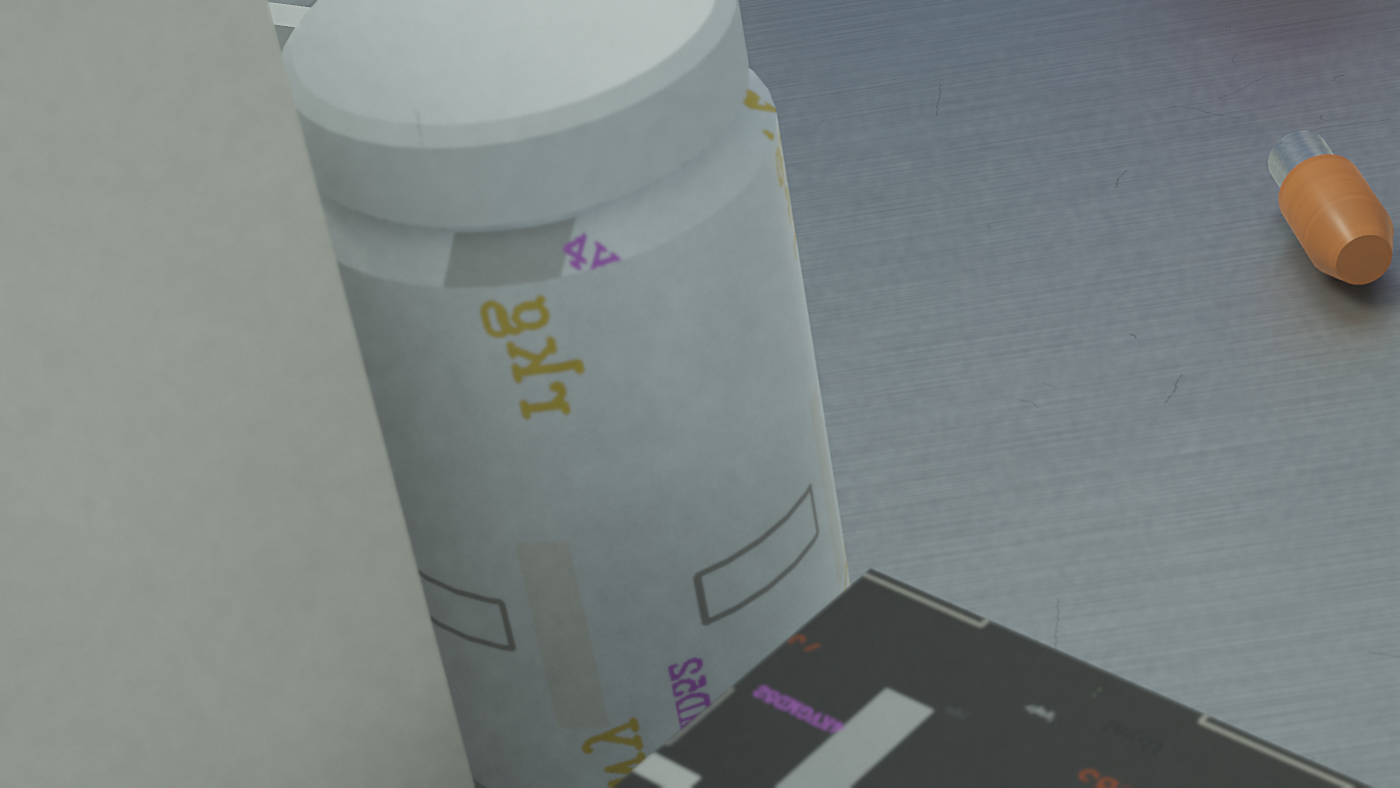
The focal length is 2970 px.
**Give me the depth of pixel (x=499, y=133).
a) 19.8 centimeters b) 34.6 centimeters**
b) 34.6 centimeters

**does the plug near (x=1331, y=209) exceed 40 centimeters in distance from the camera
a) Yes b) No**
a) Yes

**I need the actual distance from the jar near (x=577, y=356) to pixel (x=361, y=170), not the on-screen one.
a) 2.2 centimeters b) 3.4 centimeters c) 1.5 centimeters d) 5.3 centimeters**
b) 3.4 centimeters

